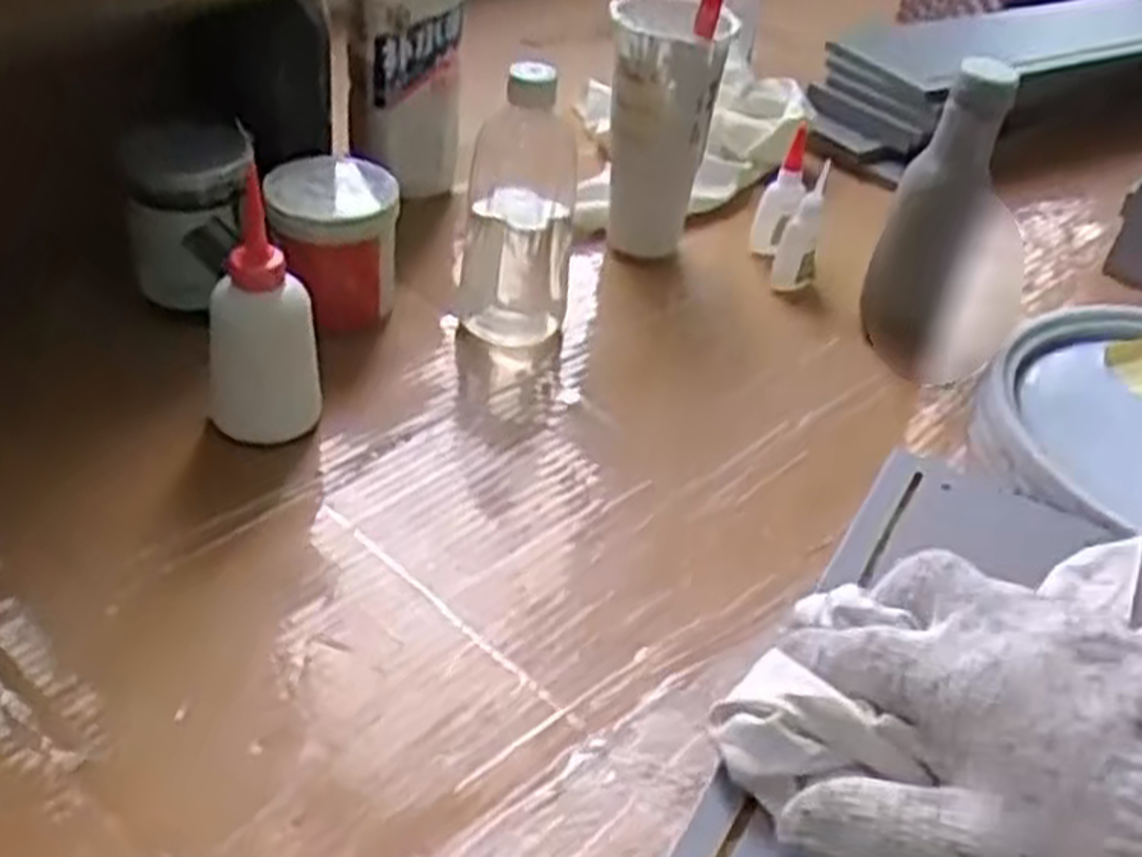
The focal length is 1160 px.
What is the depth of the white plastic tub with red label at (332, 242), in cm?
76.8
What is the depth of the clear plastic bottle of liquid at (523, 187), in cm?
76.6
